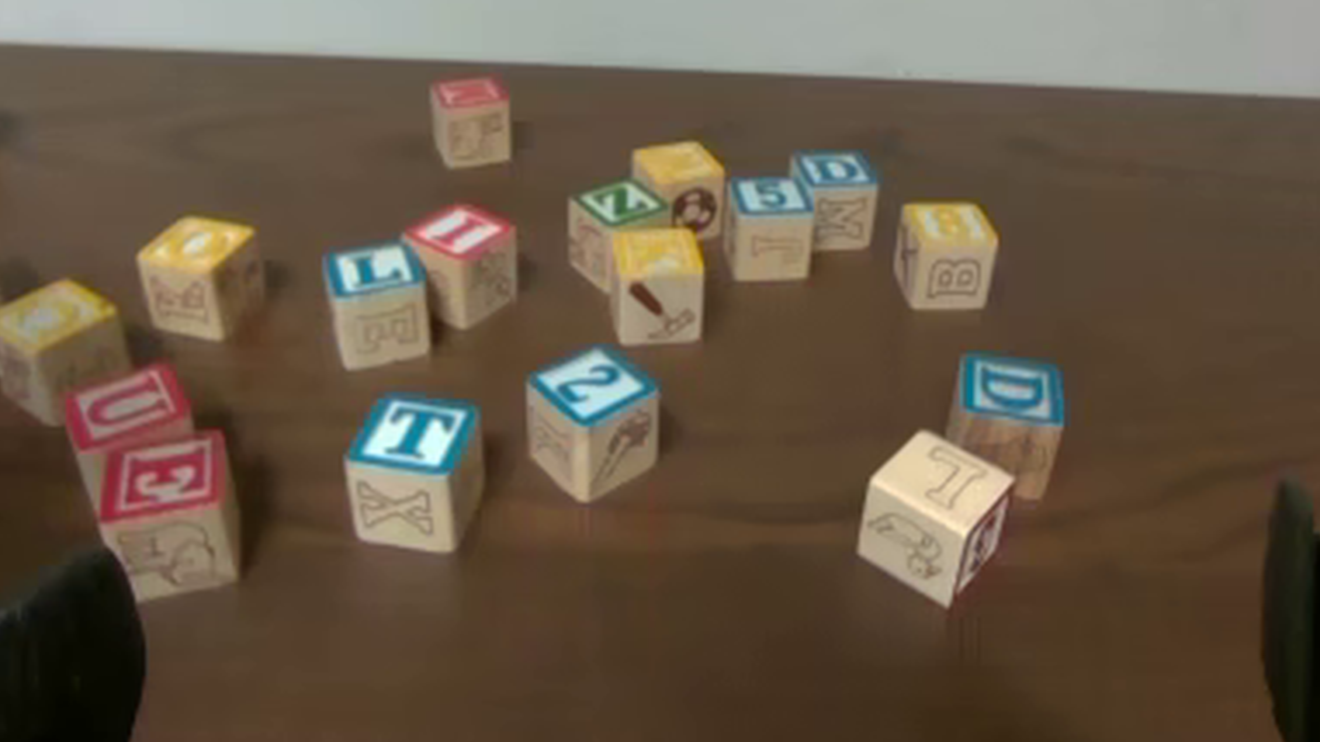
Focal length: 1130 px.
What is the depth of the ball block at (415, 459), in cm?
32.0
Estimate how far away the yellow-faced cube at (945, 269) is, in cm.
43.5
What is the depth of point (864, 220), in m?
0.46
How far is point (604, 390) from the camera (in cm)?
33.5
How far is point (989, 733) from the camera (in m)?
0.28
